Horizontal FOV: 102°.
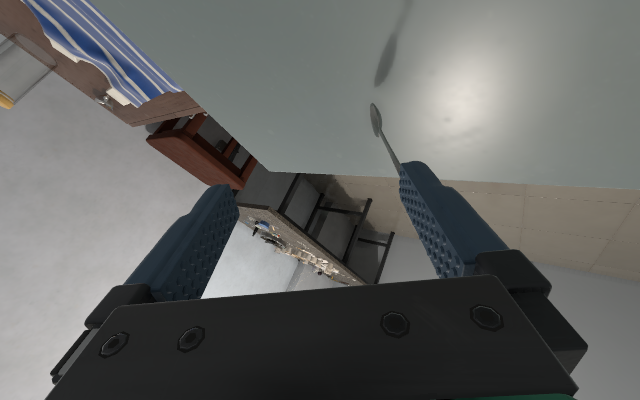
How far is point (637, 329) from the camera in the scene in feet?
6.02

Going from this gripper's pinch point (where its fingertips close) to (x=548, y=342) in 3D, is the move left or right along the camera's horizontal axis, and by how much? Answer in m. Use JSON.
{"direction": "right", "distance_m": 0.041}

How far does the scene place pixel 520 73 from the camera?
148 millimetres

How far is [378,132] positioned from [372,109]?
2.2cm

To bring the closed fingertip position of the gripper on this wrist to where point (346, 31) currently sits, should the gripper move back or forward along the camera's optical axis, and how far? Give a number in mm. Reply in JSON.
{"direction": "forward", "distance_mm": 46}

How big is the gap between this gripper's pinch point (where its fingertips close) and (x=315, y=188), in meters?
2.76

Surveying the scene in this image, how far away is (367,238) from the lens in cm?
329.5

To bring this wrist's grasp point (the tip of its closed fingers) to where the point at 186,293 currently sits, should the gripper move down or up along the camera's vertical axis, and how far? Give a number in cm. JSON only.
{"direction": "down", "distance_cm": 3.3}

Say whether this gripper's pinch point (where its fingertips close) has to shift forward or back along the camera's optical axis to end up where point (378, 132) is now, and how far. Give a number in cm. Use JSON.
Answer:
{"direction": "forward", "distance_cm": 6.4}

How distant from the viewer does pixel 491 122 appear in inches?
7.17

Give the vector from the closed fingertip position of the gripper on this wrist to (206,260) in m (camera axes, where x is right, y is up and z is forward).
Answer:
(-0.038, -0.026, -0.028)

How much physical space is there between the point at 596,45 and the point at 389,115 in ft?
0.39

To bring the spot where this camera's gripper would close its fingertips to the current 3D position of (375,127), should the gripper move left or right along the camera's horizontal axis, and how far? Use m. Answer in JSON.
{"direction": "right", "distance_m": 0.043}

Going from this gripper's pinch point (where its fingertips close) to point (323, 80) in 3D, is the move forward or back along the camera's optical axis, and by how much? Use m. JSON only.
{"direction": "forward", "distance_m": 0.089}

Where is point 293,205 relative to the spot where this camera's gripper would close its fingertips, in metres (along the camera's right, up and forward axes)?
(-0.269, -0.061, 2.548)

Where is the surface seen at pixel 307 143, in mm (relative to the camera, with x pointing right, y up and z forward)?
(-15, 66, 303)

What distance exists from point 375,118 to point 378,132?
1.7 centimetres

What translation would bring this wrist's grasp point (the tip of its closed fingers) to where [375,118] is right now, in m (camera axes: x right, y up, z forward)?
(0.044, 0.056, 0.074)

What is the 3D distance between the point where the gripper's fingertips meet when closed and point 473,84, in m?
0.13
